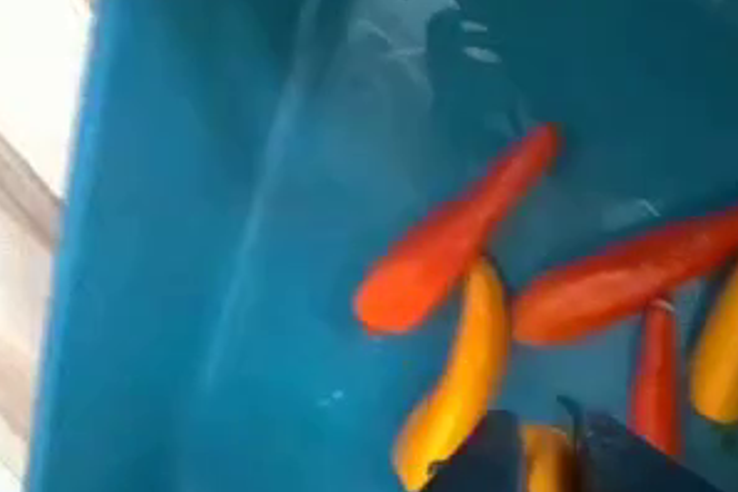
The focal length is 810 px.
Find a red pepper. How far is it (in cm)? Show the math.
Position in the image: (408, 282)
Edge pixels: (365, 325), (555, 135)
Size in the image = sqrt((555 - 365)^2 + (325 - 135)^2) = 269 px
Physical size ≈ 5.5 cm
Depth = focal length * physical size / size in the image = 810 * 5.5 / 269 = 16.6 cm
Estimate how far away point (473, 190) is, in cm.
15.6
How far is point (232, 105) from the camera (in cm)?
14.6
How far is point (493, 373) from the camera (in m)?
0.17
